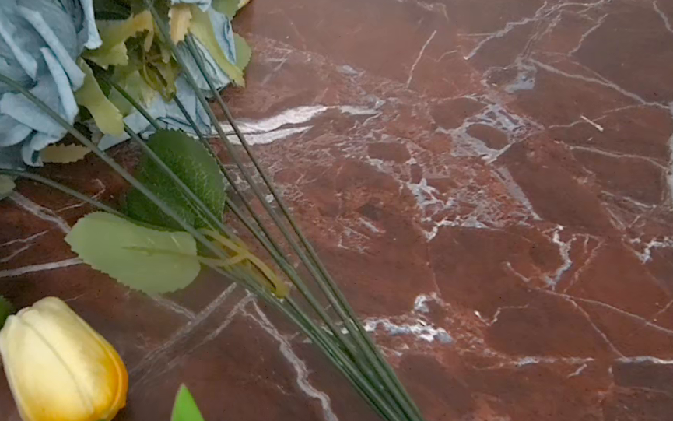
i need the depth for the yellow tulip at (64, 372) 13.7cm
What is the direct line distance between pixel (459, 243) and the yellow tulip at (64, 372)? 17.1cm
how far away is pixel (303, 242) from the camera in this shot 22.5cm
